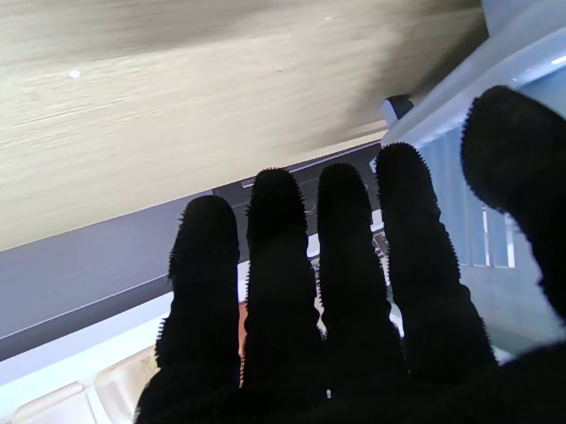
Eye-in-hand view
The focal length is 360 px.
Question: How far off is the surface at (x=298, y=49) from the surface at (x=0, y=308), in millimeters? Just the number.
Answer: 522

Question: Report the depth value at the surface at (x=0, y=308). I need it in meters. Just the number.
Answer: 0.519

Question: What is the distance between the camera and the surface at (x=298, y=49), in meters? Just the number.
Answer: 0.209

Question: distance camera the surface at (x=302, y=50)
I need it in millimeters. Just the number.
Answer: 212

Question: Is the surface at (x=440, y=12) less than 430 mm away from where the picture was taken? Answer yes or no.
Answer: yes

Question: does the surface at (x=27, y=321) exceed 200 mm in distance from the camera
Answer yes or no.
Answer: yes

